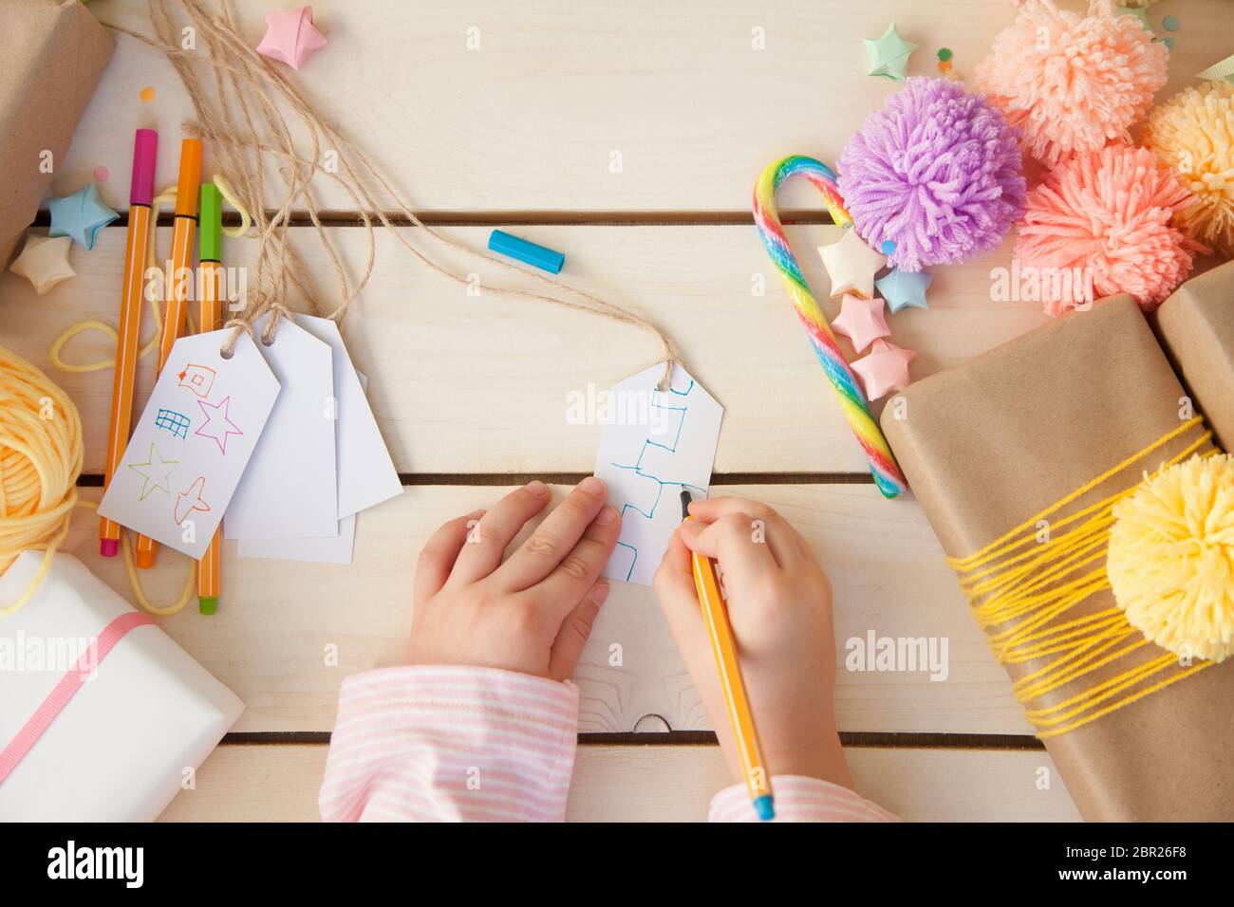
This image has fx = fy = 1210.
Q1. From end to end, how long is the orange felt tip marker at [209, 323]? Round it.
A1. approximately 17 cm

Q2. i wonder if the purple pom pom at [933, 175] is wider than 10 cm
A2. no

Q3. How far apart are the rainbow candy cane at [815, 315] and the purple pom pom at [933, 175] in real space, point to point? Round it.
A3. approximately 7 cm

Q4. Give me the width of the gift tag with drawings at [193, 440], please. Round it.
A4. approximately 5 cm

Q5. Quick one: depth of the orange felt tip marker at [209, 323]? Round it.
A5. approximately 48 cm

